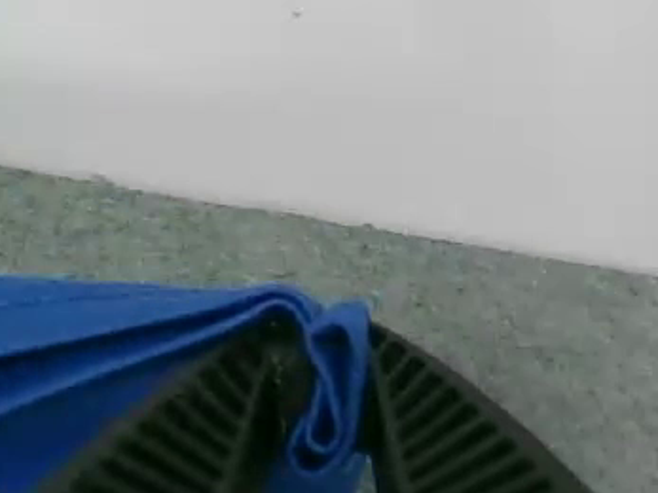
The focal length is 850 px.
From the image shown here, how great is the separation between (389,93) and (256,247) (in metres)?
0.106

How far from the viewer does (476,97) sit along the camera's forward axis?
1.363 feet

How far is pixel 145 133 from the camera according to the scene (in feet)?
1.450

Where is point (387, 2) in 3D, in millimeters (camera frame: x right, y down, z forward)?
(26, -108, 372)

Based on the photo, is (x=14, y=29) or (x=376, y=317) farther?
(x=376, y=317)

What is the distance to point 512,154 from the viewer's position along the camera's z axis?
447 mm

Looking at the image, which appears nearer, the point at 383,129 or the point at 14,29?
the point at 14,29

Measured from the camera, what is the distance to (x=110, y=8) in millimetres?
379

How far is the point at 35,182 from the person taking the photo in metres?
0.440

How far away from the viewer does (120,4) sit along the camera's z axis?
1.238 ft

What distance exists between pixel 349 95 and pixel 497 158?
9.1 centimetres

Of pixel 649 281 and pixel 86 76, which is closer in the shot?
pixel 86 76

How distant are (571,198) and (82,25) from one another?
272 mm

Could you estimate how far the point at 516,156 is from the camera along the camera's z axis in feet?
1.469

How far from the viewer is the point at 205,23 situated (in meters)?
0.385

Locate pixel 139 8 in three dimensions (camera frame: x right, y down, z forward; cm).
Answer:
(-8.4, -10.6, 37.9)

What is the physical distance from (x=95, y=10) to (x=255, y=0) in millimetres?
71

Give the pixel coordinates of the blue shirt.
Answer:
(10, 363)
